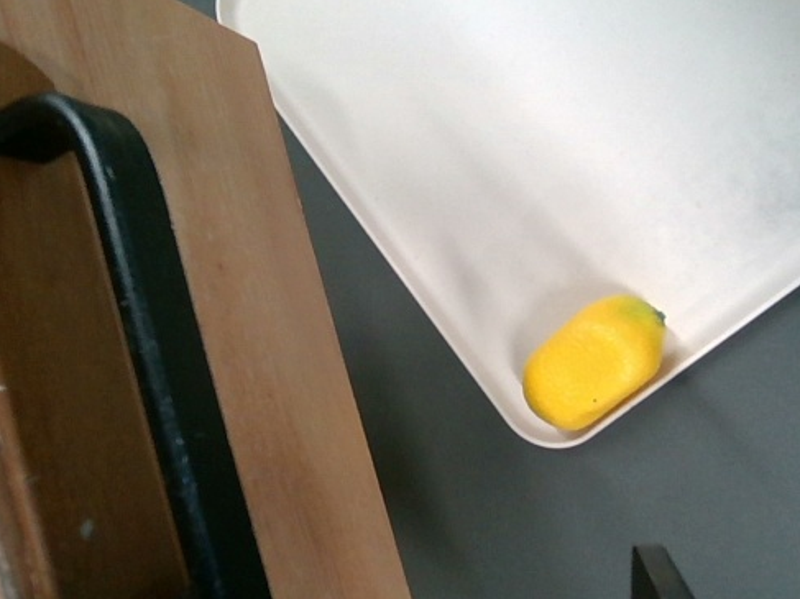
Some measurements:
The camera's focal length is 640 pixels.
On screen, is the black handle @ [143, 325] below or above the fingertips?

above

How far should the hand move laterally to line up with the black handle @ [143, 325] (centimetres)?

5.1 to the left

